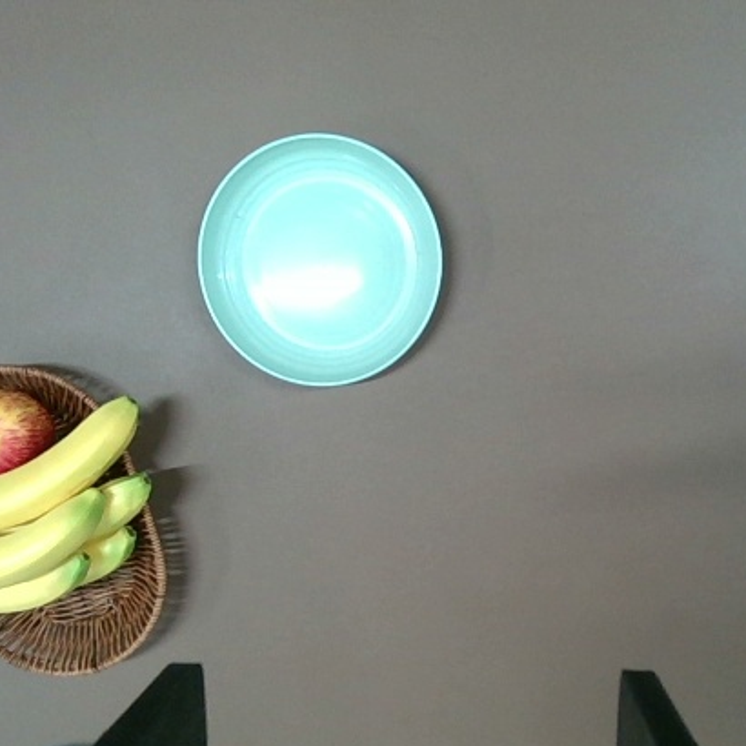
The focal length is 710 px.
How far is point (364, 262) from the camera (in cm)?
58.1
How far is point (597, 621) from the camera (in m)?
0.632
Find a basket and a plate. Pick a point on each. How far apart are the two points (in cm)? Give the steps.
Basket: pixel (84, 632), depth ≈ 63.3 cm
Plate: pixel (319, 253), depth ≈ 58.1 cm
Gap across the image ≈ 39.6 cm
Depth gap = 63.3 - 58.1 = 5.2 cm
Straight-line distance = √(gap across the image² + depth gap²) = √(39.6² + 5.2²) = 39.9 cm
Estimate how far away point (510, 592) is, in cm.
63.0
